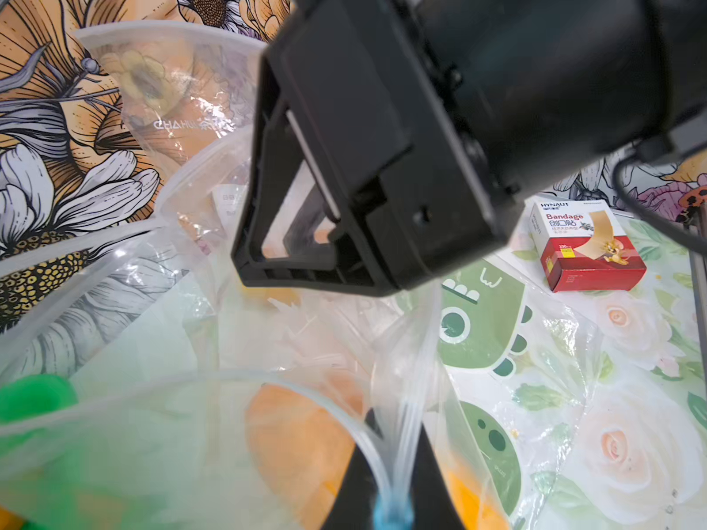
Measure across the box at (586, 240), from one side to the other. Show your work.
Actual span ≈ 13.9 cm
Opposite edges: (586, 200), (588, 290)
Span in the image = √((588 − 586)² + (290 − 200)²) = 90 px
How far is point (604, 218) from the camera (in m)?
0.442
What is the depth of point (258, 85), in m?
0.092
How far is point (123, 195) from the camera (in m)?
0.402
